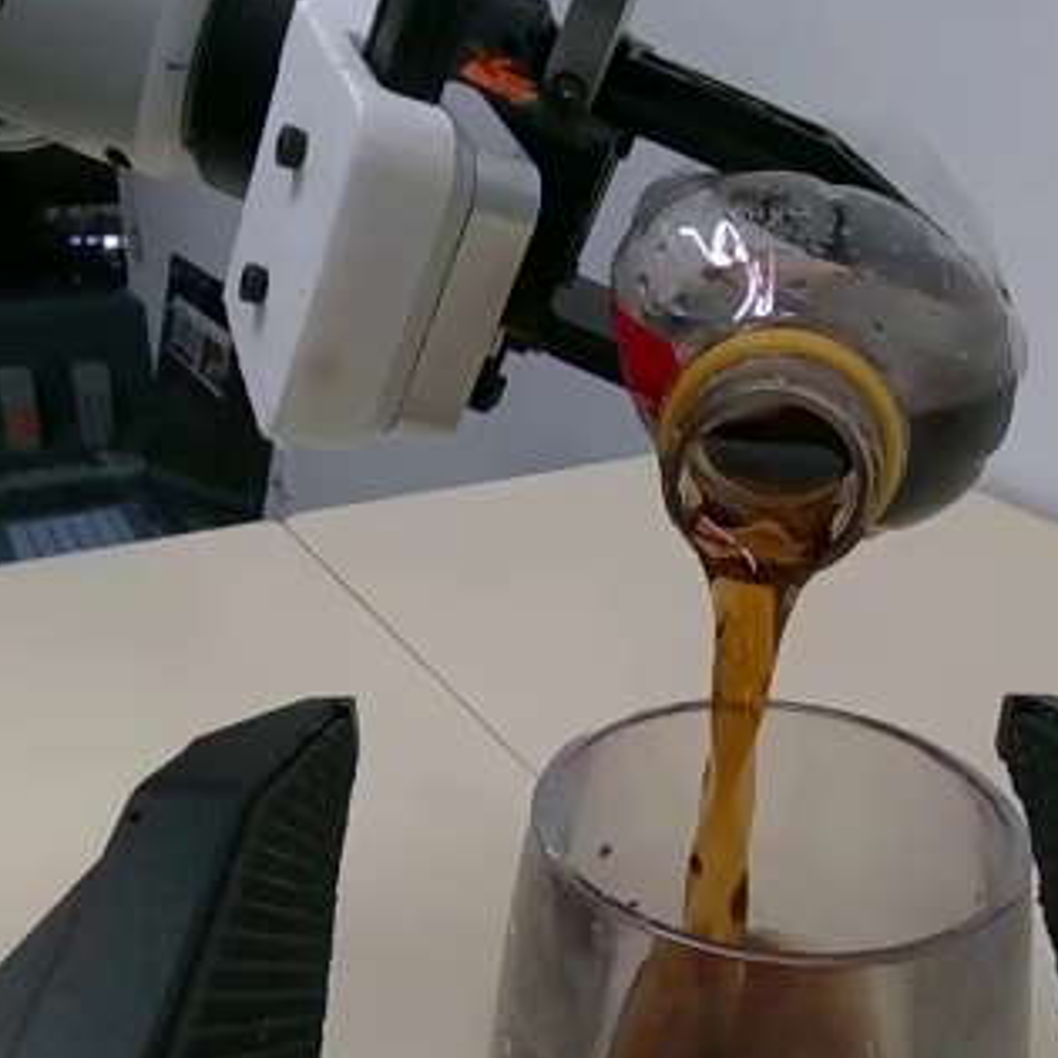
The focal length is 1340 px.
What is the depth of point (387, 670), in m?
0.57
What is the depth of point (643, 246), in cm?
17.8
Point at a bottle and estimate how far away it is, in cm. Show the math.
Pixel: (814, 344)
Edges: (619, 325), (1007, 422)
Span in the image = √((1007 − 619)² + (422 − 325)²) = 400 px
True span ≈ 5.1 cm
Distance from the camera = focal length × true span ÷ span in the image = 1340 × 5.1 ÷ 400 = 17.1 cm
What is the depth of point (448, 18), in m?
0.17
